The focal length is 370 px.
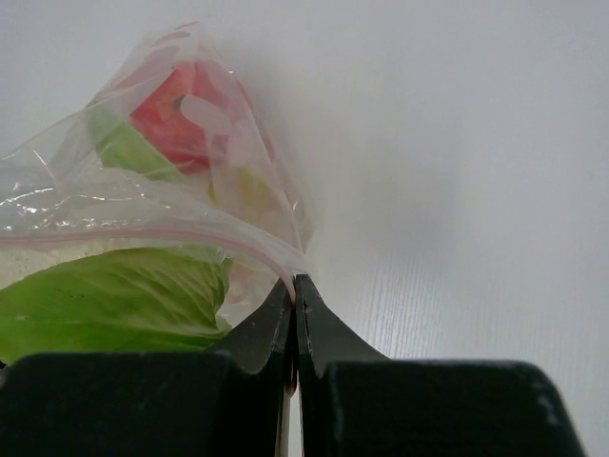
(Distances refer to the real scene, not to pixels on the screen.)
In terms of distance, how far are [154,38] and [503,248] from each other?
0.345m

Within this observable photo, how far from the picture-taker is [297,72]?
319 mm

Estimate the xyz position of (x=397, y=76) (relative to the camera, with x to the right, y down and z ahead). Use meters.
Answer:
(0.079, -0.132, 0.316)

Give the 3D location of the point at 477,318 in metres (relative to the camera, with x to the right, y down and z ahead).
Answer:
(0.137, 0.069, 0.294)

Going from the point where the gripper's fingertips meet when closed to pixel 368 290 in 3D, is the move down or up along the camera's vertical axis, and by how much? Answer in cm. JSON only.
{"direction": "down", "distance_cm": 2.7}

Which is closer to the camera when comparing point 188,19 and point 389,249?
point 389,249

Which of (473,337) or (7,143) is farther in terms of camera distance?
(7,143)

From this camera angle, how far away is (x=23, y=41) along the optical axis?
12.99 inches

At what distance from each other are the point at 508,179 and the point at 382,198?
0.106 metres

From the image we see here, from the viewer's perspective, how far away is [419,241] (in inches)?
11.87

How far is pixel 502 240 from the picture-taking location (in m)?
0.300

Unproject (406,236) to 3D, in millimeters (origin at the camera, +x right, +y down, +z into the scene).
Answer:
(83, 4, 302)

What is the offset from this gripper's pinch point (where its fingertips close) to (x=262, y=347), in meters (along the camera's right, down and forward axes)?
(-0.005, 0.004, -0.070)

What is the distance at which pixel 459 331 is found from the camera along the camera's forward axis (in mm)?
293

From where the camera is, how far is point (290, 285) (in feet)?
0.428

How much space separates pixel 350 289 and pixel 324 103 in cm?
15.8

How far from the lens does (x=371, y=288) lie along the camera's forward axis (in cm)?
29.9

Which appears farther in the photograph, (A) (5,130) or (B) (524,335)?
(A) (5,130)

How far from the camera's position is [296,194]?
308 millimetres

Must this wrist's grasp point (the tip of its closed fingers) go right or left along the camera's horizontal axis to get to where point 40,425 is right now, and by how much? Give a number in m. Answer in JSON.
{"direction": "left", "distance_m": 0.018}

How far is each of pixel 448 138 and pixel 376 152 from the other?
6.2cm

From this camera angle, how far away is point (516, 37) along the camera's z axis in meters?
0.318

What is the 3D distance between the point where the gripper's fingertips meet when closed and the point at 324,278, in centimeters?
15.4

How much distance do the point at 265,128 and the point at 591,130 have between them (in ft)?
0.896

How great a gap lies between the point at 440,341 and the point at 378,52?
0.246m
